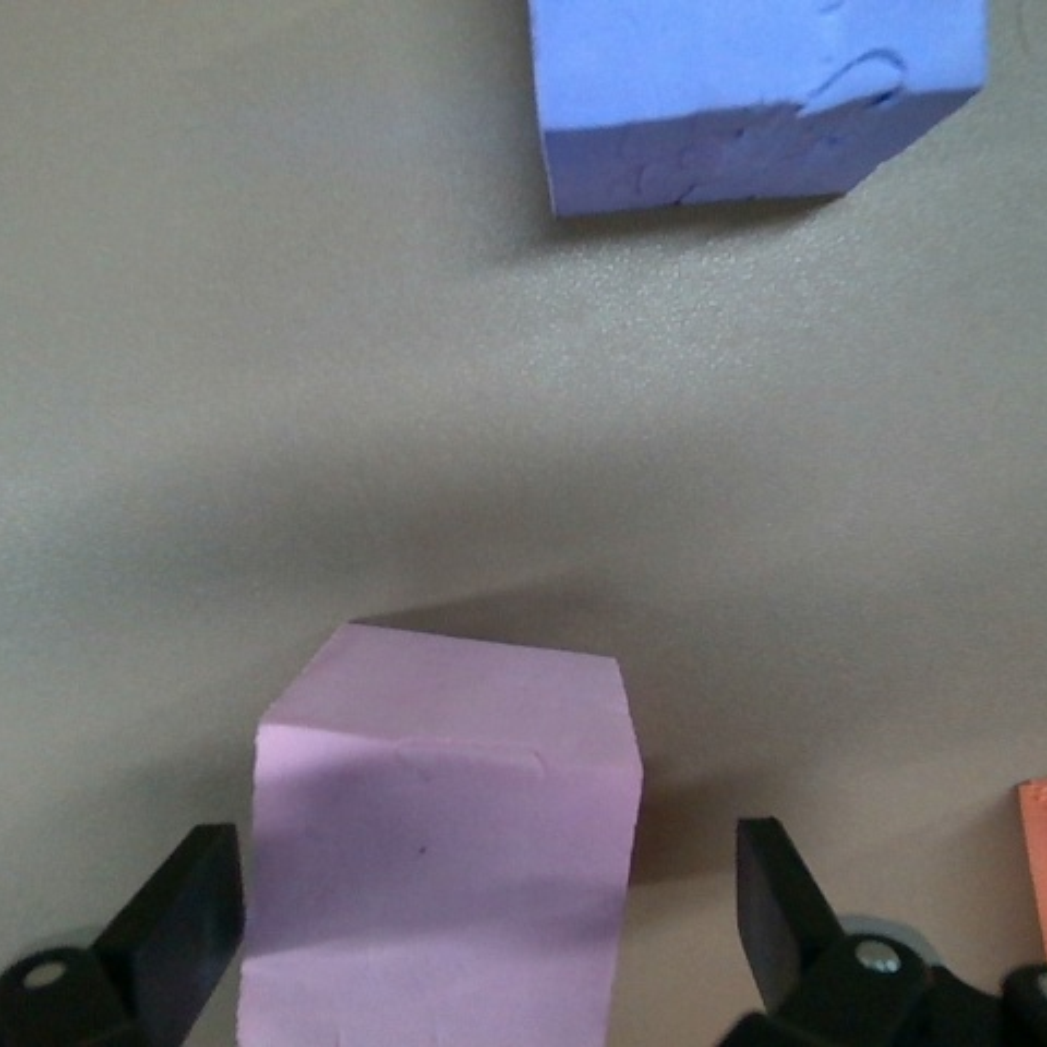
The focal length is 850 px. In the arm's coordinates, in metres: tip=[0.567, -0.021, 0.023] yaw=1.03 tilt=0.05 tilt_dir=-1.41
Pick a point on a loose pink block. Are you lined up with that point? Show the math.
Loose pink block: at (443, 843)
Spot straight below the gripper: (489, 833)
Gap right in the picture ≈ -0.005 m
Gap up in the picture ≈ 0.014 m
Picture right, in the arm's axes = (cos(yaw), sin(yaw)) = (cos(1.03), sin(1.03)) = (0.515, 0.857)
Picture up, in the arm's axes = (-sin(yaw), cos(yaw)) = (-0.857, 0.515)
Move = gap right × picture right + gap up × picture up = -0.005 × (0.515, 0.857) + 0.014 × (-0.857, 0.515) = (-0.015, 0.003) m
Target = tip + move = (0.567, -0.021) + (-0.015, 0.003) = (0.552, -0.018) m
Distance to move = √((-0.015)² + 0.003²) = 0.015 m
Lined up (within 0.02 m)? 0.015 < 0.02, so yes
